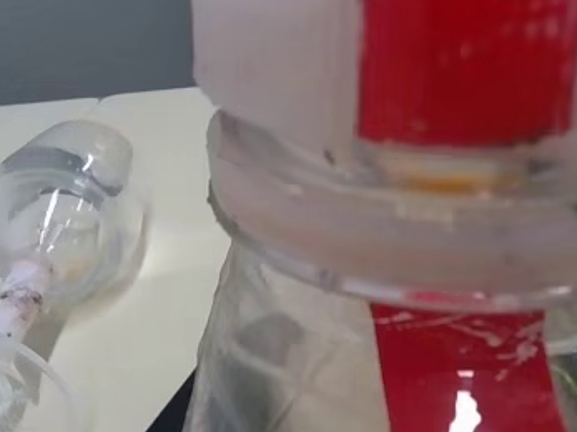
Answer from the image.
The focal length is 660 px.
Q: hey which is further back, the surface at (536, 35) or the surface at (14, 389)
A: surface at (14, 389)
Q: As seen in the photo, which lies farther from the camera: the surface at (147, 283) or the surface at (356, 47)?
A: surface at (147, 283)
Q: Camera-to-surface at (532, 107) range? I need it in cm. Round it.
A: 7
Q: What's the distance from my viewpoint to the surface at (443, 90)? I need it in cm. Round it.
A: 7
